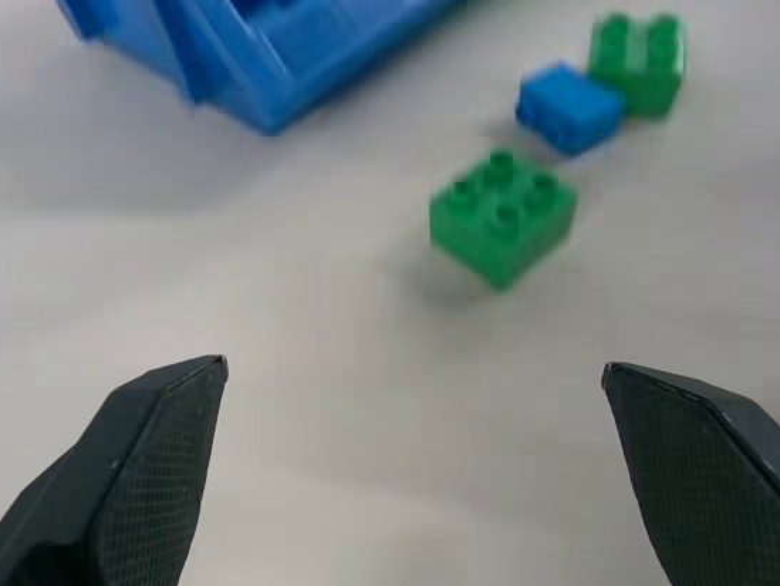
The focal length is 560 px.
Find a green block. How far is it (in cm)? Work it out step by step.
Position in the image: (505, 214)
Edges: (455, 257), (549, 173)
Span in the image = √((549 − 455)² + (257 − 173)²) = 126 px
Actual span ≈ 3.7 cm
Depth = focal length × actual span / span in the image = 560 × 3.7 / 126 = 16.4 cm
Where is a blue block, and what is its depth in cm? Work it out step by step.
Position in the image: (573, 113)
Edges: (522, 86), (611, 134)
Span in the image = √((611 − 522)² + (134 − 86)²) = 101 px
Actual span ≈ 3.6 cm
Depth = focal length × actual span / span in the image = 560 × 3.6 / 101 = 20.0 cm
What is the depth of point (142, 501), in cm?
6.6
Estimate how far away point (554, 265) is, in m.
0.172
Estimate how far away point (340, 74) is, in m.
0.197
